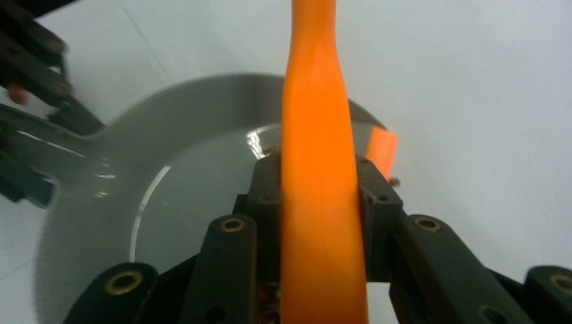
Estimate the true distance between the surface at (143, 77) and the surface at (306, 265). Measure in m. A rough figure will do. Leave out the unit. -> 0.22
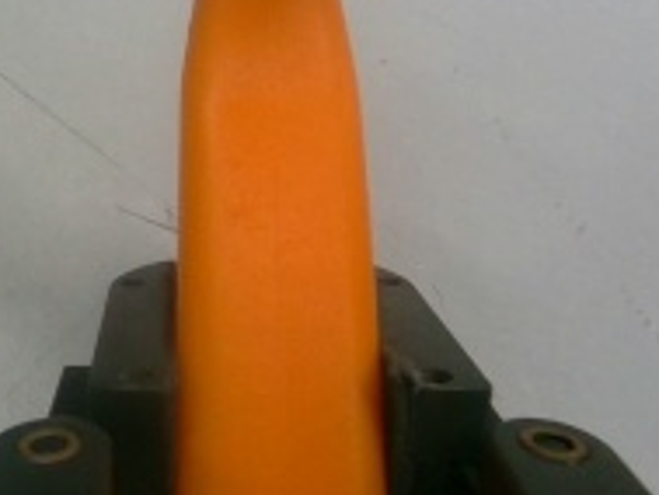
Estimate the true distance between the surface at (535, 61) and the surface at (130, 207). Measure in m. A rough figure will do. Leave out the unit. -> 0.14
